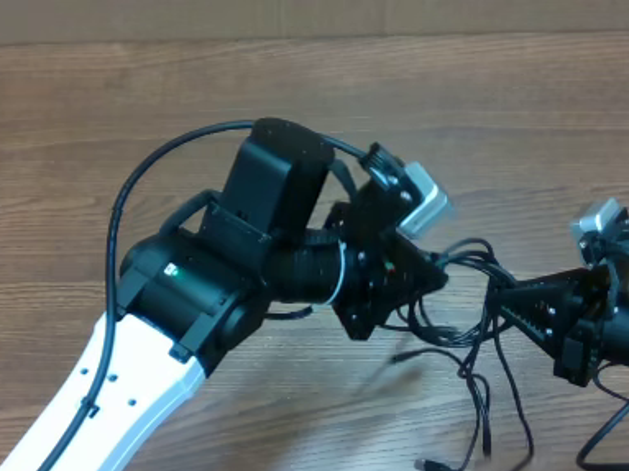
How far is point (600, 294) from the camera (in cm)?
59.3
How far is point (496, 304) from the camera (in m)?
0.656
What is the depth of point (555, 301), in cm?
59.7
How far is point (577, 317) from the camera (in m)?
0.598
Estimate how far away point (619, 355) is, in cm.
58.2
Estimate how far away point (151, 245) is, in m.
0.457
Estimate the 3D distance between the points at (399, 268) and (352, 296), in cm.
4.4
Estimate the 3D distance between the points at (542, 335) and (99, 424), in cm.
38.1
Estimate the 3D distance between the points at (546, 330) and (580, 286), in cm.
5.6
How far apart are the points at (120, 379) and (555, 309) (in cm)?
35.2
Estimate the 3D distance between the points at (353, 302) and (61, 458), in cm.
24.3
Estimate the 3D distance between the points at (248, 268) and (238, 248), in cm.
1.4
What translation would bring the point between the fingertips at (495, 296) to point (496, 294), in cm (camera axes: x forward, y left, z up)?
-0.9, 0.1, 0.1
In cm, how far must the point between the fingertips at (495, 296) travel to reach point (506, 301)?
1.6
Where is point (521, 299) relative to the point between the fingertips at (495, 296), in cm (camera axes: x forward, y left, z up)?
-2.7, -1.6, -0.3
